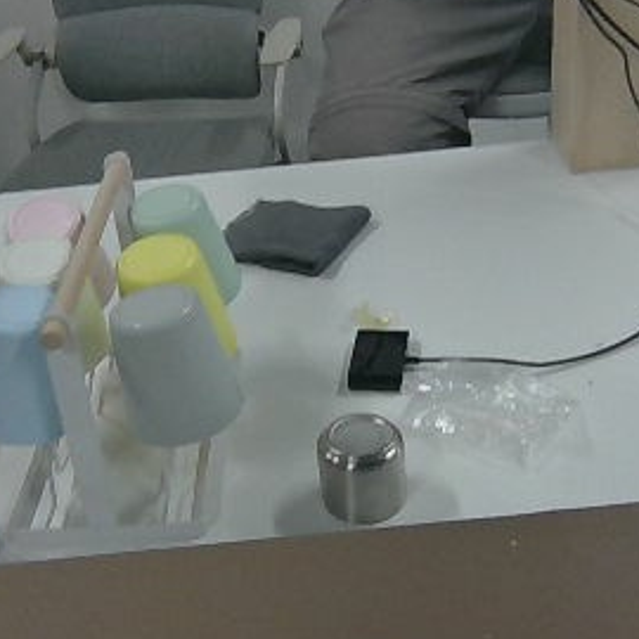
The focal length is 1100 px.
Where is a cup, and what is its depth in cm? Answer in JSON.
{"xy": [178, 372], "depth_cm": 62.4}
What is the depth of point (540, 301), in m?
0.88
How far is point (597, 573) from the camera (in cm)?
55.4
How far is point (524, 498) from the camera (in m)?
0.68
